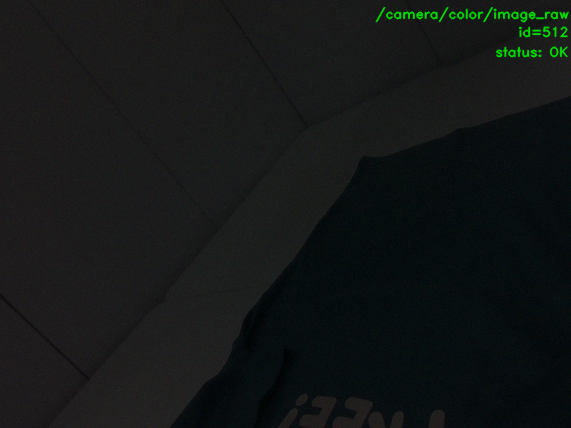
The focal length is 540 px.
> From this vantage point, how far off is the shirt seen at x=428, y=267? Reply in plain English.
In this image, the depth of the shirt seen at x=428, y=267 is roughly 55.4 centimetres.
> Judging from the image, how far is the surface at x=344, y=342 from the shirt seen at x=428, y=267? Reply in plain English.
The shirt seen at x=428, y=267 lies at a distance from the surface at x=344, y=342 of about 11.4 centimetres.
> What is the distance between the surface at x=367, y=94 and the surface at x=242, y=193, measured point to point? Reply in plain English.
In the real scene, the surface at x=367, y=94 and the surface at x=242, y=193 are separated by 34.8 centimetres, point to point.
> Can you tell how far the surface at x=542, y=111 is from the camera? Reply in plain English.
Looking through the camera, the surface at x=542, y=111 is about 66.9 centimetres away.
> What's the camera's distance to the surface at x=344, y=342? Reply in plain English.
Along the camera's viewing axis, the surface at x=344, y=342 is 54.4 centimetres out.
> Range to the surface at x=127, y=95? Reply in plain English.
The z-distance from the camera to the surface at x=127, y=95 is 104.1 centimetres.
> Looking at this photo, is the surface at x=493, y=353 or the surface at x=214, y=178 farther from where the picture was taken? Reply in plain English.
As for the surface at x=493, y=353 and the surface at x=214, y=178, the farther away is the surface at x=214, y=178.
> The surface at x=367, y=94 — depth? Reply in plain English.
The camera sees the surface at x=367, y=94 at a depth of 118.0 centimetres.
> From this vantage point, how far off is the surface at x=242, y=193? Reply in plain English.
In this image, the depth of the surface at x=242, y=193 is roughly 118.8 centimetres.
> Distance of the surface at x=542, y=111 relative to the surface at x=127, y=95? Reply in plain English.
The surface at x=542, y=111 lies at a distance from the surface at x=127, y=95 of about 73.2 centimetres.
